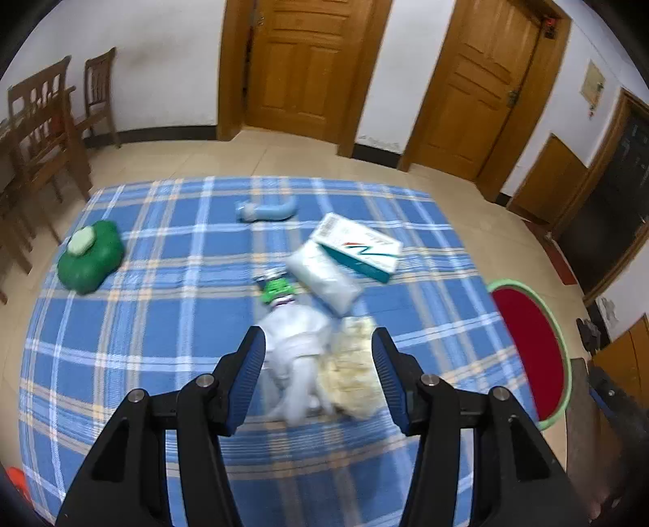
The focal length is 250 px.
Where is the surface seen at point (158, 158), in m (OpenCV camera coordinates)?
(-1.122, -0.758, 1.325)

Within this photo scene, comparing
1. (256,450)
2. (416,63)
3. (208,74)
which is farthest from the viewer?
(208,74)

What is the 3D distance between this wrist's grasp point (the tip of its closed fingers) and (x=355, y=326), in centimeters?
4.6

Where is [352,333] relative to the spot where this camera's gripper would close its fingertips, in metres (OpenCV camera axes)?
(0.022, 0.010, 0.036)

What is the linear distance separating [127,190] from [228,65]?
4.857 ft

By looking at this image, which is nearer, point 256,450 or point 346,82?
point 256,450

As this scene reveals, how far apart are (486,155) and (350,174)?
1363 mm

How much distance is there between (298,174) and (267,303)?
1.312m

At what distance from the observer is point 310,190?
326 mm

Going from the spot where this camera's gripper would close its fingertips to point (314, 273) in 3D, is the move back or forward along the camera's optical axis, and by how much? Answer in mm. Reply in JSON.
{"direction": "forward", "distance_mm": 79}

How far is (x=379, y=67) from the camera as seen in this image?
3.629 ft

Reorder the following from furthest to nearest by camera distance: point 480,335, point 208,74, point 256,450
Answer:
point 208,74 > point 480,335 > point 256,450

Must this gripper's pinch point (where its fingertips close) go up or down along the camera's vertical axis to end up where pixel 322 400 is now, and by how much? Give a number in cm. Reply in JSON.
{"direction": "down", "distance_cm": 4.8}

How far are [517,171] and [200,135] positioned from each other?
2545 millimetres

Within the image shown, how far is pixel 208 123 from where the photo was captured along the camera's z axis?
1.434 metres

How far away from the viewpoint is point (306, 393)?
0.430 ft

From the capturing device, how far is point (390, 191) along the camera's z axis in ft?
1.194

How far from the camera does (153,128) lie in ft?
4.559

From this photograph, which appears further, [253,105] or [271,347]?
[253,105]

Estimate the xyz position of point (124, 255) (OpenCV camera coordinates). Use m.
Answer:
(-0.214, -0.014, 0.209)

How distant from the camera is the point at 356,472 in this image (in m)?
0.132

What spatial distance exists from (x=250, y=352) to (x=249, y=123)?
208.8 cm

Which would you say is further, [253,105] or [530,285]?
[253,105]

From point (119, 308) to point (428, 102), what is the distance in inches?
70.63

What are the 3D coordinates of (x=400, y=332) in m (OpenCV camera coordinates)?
(0.072, 0.058, 0.213)

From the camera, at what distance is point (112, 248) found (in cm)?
18.8

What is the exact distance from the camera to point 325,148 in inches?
65.44
